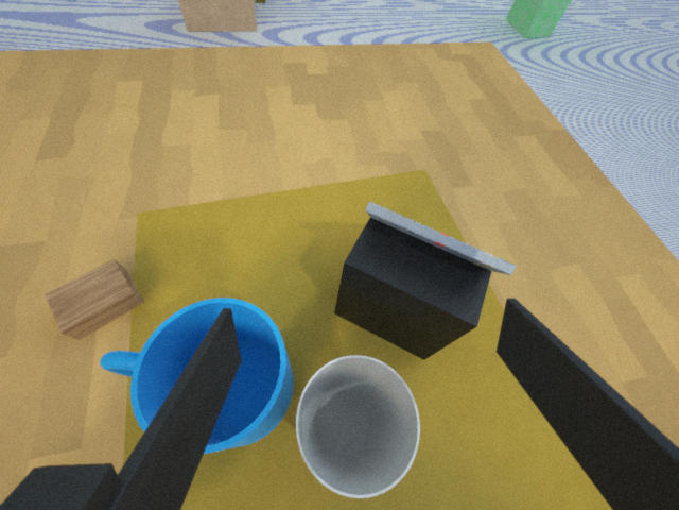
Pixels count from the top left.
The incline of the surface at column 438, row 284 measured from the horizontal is 0 deg.
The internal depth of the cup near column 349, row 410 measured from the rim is 9.1 cm.
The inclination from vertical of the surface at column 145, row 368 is 1 deg.
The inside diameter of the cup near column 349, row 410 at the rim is 5.8 cm.
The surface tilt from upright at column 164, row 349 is 0 deg.
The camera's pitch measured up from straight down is 31 deg.
